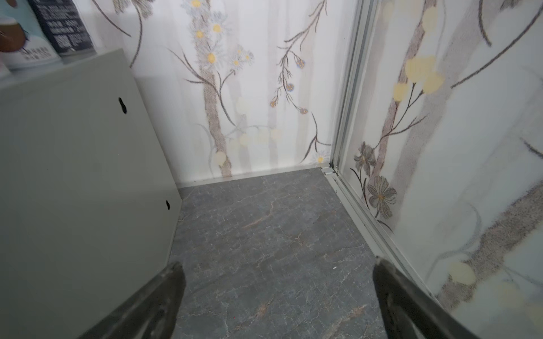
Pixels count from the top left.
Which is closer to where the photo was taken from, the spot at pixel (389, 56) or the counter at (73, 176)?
That would be the counter at (73, 176).
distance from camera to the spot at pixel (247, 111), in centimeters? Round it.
The depth is 56 centimeters.
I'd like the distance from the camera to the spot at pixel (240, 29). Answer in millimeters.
That's 451 millimeters.
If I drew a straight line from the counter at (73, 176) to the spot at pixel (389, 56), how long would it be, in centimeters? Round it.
Roughly 57 centimeters.
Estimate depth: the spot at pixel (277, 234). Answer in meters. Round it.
It's roughly 0.45 meters from the lens.
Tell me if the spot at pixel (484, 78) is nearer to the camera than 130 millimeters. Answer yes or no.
No
